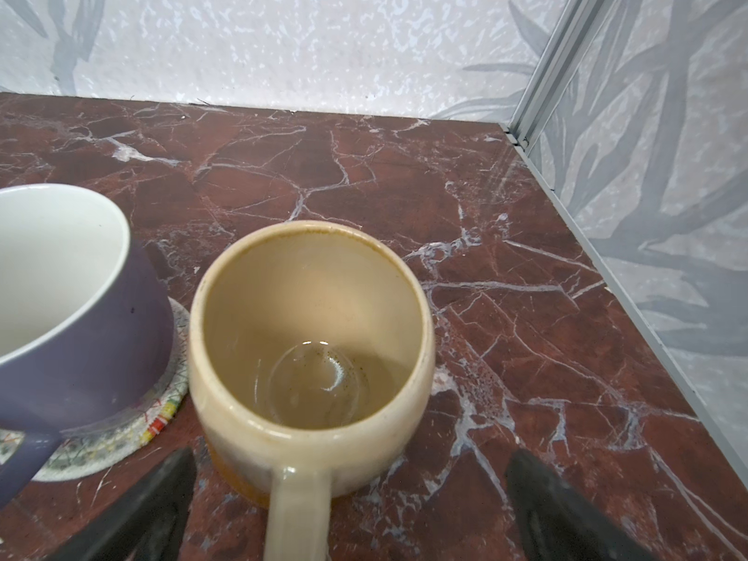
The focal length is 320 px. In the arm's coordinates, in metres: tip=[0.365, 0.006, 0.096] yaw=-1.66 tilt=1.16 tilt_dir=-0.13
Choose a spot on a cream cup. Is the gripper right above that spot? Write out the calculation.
Cream cup: at (312, 330)
Where the gripper would land: (342, 463)
Offset right in the picture ~ -0.013 m
Offset up in the picture ~ 0.077 m
Picture right, in the arm's axes = (cos(yaw), sin(yaw)) = (cos(-1.66), sin(-1.66)) = (-0.089, -0.996)
Picture up, in the arm's axes = (-sin(yaw), cos(yaw)) = (0.996, -0.089)
Move = offset right * picture right + offset up * picture up = -0.013 * (-0.089, -0.996) + 0.077 * (0.996, -0.089) = (0.078, 0.006) m
Goal = tip + move = (0.365, 0.006) + (0.078, 0.006) = (0.443, 0.012) m
Length of the move = sqrt(0.078**2 + 0.006**2) = 0.078 m
Lined up (within 0.02 m)? 0.078 >= 0.02, so no
